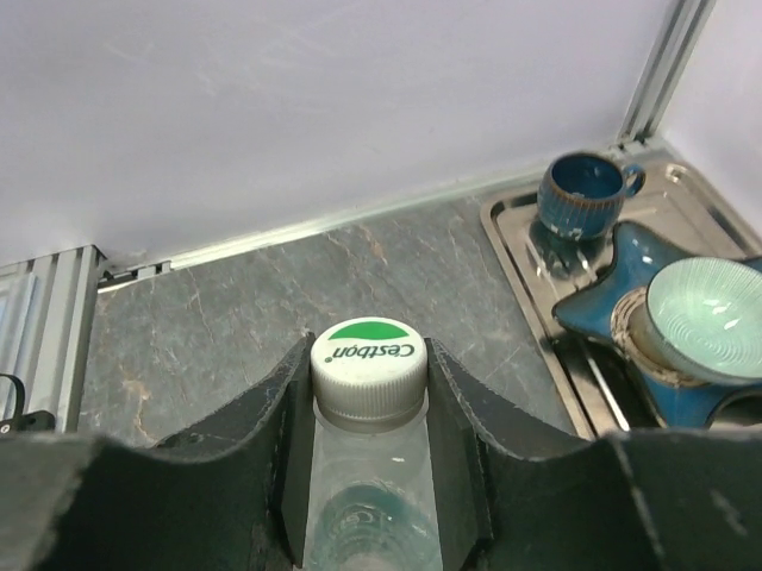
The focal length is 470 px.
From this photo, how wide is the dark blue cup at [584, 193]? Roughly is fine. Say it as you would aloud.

eight centimetres

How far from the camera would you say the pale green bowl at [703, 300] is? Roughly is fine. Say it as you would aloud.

thirty-nine centimetres

